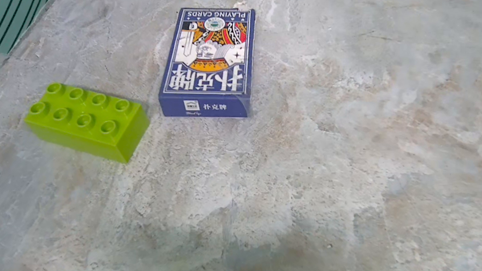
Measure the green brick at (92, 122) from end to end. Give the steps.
Real span ≈ 7.5 cm
Opposite edges: (32, 105), (142, 136)
Apparent span = √((142 - 32)² + (136 - 105)²) = 114 px
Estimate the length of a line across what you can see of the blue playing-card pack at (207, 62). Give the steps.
Real span ≈ 6.1 cm
Opposite edges: (167, 61), (252, 64)
Apparent span = √((252 - 167)² + (64 - 61)²) = 85 px
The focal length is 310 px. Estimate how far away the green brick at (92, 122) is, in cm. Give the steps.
Distance from the camera = focal length × real span / apparent span = 310 × 7.5 / 114 = 20.4 cm
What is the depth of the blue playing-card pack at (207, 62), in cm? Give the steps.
Distance from the camera = focal length × real span / apparent span = 310 × 6.1 / 85 = 22.2 cm
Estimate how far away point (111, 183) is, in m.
0.191
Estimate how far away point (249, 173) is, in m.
0.192
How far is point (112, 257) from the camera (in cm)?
16.7
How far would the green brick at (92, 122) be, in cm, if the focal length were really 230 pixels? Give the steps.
Distance from the camera = focal length × real span / apparent span = 230 × 7.5 / 114 = 15.1 cm
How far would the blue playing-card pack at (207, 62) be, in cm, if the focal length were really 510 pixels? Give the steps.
Distance from the camera = focal length × real span / apparent span = 510 × 6.1 / 85 = 36.6 cm
